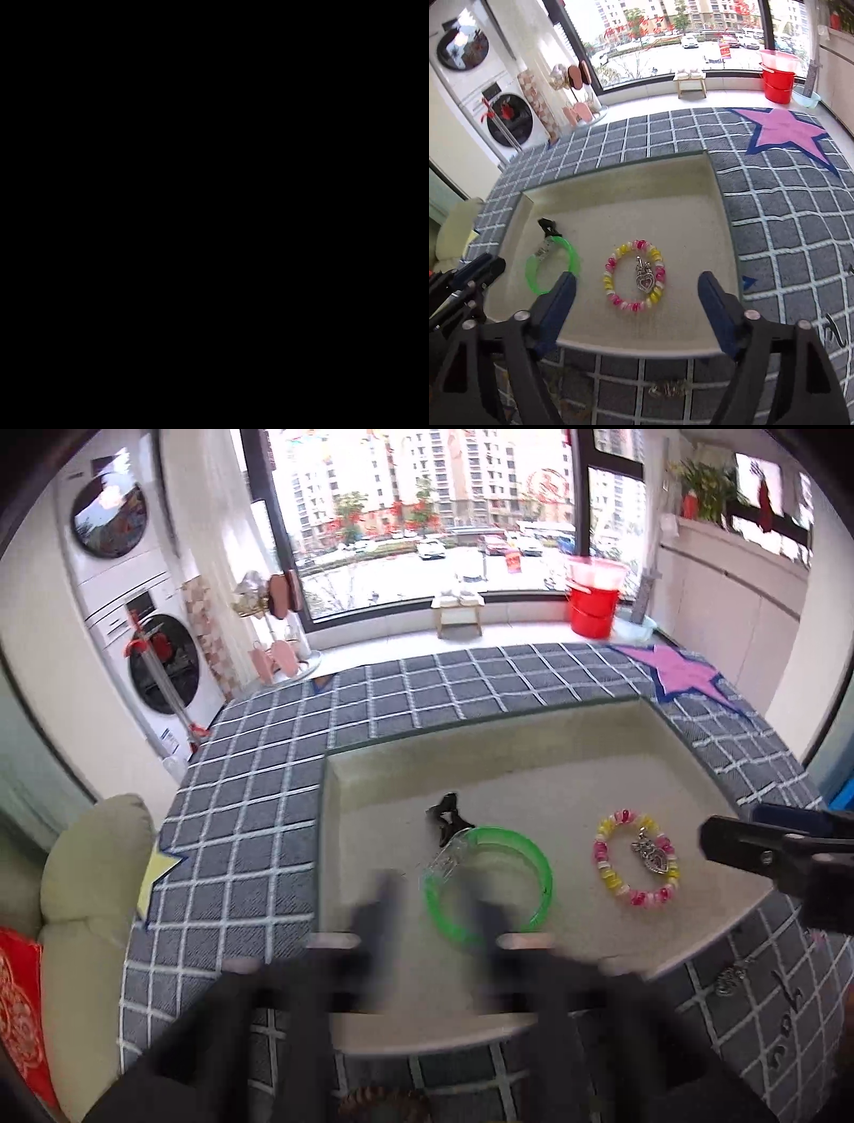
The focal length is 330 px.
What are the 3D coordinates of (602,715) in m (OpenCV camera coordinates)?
(0.149, -0.069, 0.253)

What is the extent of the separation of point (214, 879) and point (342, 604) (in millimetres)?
1955

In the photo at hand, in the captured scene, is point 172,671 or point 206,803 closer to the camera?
point 206,803

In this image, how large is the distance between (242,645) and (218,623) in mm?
200

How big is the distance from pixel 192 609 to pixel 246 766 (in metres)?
1.601

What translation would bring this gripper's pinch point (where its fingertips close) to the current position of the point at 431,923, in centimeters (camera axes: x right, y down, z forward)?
(0.1, 4.0, 5.1)

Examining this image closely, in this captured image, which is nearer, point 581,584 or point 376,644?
point 581,584

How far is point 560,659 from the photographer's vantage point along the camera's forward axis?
365 mm

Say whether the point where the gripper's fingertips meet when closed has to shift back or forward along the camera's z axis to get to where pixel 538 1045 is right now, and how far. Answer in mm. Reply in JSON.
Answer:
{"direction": "back", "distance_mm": 87}

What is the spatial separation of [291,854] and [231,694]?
5.932 feet

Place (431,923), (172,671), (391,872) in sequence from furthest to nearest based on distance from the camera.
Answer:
(172,671) > (391,872) > (431,923)

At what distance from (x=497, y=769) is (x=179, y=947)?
291mm

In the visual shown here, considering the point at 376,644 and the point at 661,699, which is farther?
the point at 376,644

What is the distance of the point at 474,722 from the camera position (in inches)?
9.81

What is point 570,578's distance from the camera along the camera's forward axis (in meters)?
1.445

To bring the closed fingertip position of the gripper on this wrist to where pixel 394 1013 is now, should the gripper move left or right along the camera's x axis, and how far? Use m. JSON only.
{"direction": "left", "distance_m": 0.019}

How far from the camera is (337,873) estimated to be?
206 mm

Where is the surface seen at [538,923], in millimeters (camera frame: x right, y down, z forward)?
(62, 73, 170)

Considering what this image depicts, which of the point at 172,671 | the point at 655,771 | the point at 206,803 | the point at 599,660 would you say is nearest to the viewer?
the point at 655,771

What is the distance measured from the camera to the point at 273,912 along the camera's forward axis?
198 mm

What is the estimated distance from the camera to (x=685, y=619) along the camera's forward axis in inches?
48.86

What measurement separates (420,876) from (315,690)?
0.945 feet

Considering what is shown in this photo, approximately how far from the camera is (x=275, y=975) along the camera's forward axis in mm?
61

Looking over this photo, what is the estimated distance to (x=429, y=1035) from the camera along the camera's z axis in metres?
0.138

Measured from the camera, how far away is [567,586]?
146.7 centimetres

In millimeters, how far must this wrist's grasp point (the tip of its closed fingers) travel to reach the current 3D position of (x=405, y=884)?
74

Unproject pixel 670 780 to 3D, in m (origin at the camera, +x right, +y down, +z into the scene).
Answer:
(0.204, -0.012, 0.226)
